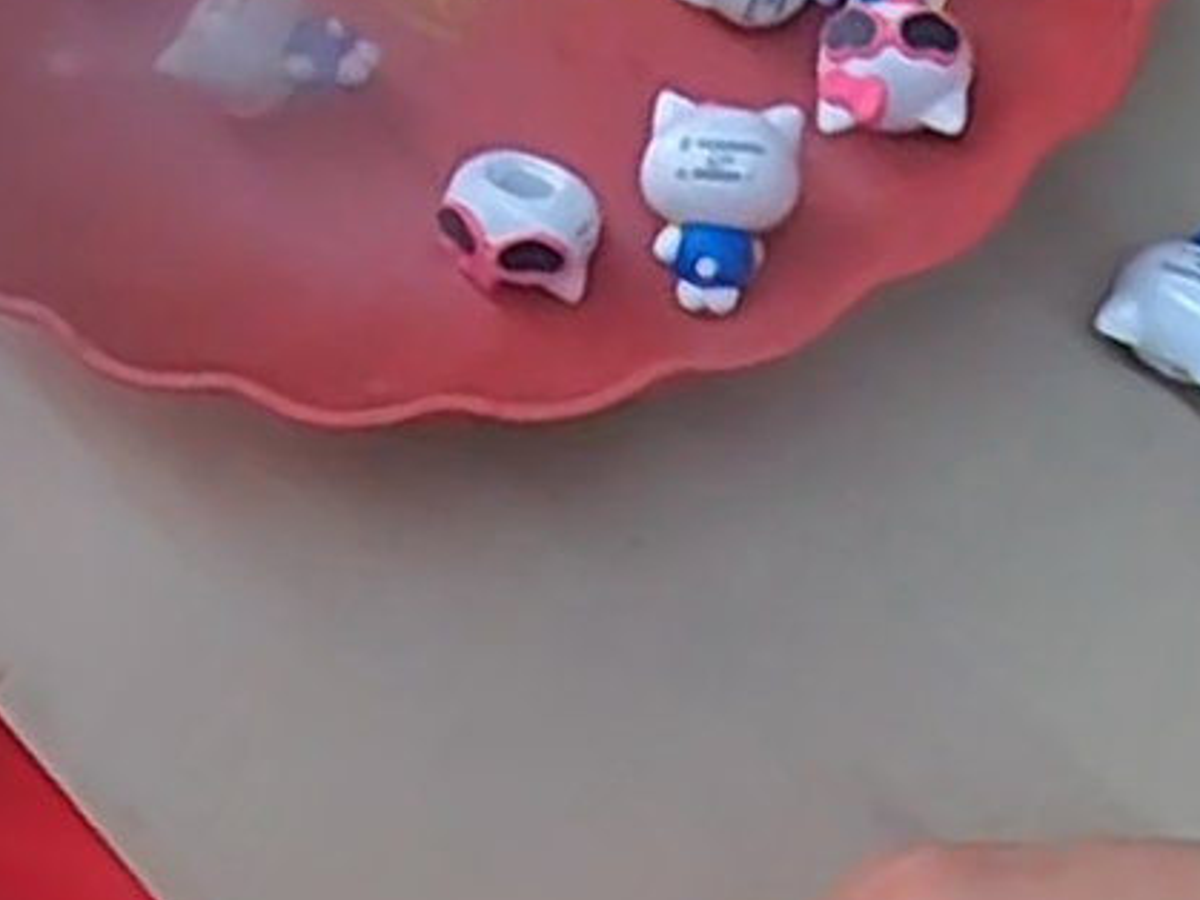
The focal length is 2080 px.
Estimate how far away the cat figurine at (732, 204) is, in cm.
34.8
